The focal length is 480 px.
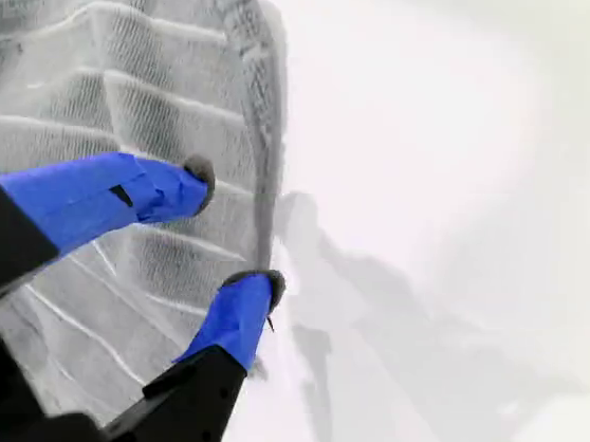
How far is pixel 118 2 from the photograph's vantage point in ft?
0.610

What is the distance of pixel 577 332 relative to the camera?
5.83 inches

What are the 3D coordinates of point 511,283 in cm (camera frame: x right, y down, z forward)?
(7.0, 2.0, 15.4)

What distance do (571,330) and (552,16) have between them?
9.5cm

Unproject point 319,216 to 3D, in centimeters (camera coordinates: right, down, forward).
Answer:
(0.9, -0.2, 17.6)

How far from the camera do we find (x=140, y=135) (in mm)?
191

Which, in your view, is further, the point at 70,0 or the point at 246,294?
the point at 70,0

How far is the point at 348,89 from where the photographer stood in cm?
16.5

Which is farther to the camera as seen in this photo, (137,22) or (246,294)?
(137,22)

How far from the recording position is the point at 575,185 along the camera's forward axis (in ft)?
0.473

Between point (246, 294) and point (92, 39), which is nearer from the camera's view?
point (246, 294)

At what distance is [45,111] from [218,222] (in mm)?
88

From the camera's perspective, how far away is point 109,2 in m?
0.187

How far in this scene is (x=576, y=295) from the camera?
0.484ft

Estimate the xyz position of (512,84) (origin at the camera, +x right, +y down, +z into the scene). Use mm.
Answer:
(67, -42, 147)

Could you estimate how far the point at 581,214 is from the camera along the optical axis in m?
0.145

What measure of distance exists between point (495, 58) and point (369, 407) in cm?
12.9

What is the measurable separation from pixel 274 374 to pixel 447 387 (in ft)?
0.224

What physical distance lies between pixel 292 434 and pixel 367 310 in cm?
6.3

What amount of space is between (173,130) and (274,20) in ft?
0.185

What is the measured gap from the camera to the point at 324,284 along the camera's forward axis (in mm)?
180
